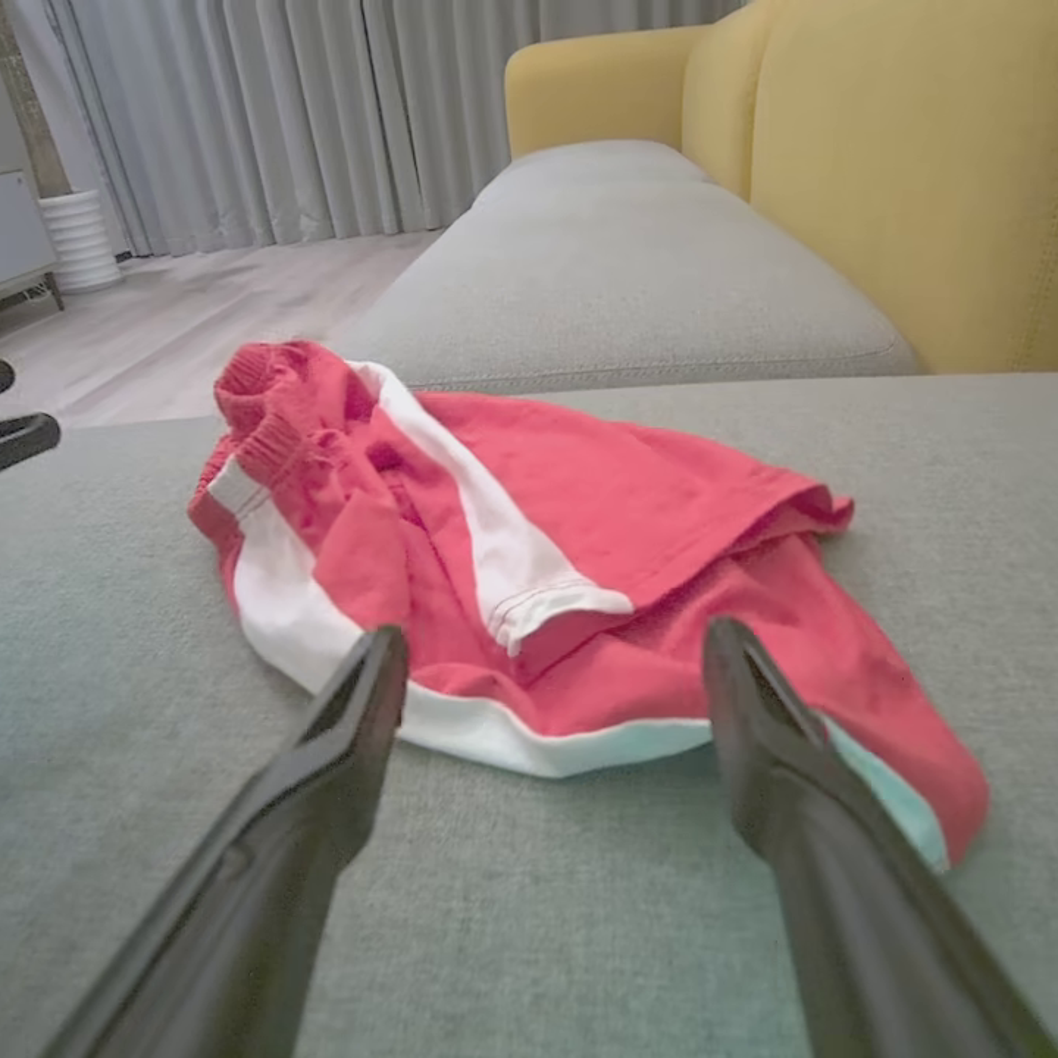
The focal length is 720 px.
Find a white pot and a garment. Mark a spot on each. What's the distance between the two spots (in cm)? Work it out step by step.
White pot: pixel (75, 215), depth ≈ 285.3 cm
Garment: pixel (500, 523), depth ≈ 24.3 cm
Gap across the image ≈ 238.4 cm
Depth gap = 285.3 − 24.3 = 261.0 cm
Straight-line distance = √(gap across the image² + depth gap²) = √(238.4² + 261.0²) = 353.5 cm
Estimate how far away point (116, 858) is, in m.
0.192
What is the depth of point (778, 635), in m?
0.205
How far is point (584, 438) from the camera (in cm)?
29.9
